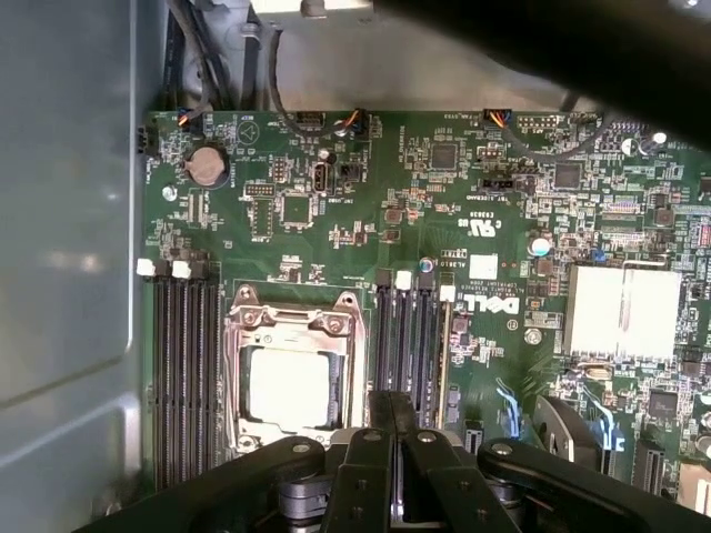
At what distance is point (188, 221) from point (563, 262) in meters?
0.19

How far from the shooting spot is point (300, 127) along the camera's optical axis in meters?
0.22

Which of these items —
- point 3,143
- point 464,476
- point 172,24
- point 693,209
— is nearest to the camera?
point 464,476

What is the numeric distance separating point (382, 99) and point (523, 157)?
7.7 cm

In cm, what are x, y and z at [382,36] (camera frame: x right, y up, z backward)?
(1.4, 12.3, -22.7)

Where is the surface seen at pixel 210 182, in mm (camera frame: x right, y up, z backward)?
(-76, 46, -227)

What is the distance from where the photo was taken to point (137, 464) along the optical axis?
0.26 m

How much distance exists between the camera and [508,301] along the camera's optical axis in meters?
0.21

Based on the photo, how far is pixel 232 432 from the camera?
0.810 feet

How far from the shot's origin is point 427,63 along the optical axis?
0.22 metres

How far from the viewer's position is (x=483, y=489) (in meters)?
0.09

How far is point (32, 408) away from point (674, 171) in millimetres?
302

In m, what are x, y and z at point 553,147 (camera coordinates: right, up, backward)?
(0.093, 0.059, -0.206)

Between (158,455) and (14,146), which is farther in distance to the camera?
(158,455)

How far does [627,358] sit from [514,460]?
14.0cm

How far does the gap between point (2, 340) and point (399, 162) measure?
18.5cm

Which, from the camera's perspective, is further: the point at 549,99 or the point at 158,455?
the point at 158,455

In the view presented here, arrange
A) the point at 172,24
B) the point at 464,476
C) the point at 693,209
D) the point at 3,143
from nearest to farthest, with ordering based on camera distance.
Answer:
the point at 464,476
the point at 3,143
the point at 693,209
the point at 172,24

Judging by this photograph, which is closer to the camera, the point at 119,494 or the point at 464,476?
the point at 464,476

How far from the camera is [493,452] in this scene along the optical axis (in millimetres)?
106

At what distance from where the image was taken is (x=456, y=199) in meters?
0.21

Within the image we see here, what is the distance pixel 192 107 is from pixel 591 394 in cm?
26.1

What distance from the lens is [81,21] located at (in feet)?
0.64
